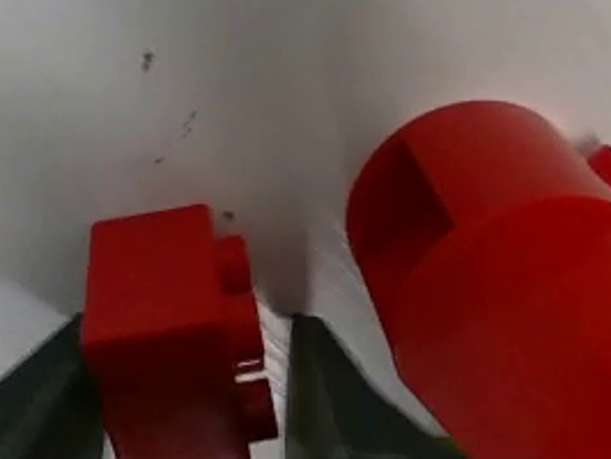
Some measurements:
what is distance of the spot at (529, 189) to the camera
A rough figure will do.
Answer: 0.12 m
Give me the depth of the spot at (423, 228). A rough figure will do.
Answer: 0.13 m
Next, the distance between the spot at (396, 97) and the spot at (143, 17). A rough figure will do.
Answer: 0.04 m
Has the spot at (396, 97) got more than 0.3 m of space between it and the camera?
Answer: no
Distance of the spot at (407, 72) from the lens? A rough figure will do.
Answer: 0.14 m
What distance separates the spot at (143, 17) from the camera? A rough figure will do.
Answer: 0.13 m
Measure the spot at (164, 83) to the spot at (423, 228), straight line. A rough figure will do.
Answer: 0.04 m
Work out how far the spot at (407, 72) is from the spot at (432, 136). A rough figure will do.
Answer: 0.01 m
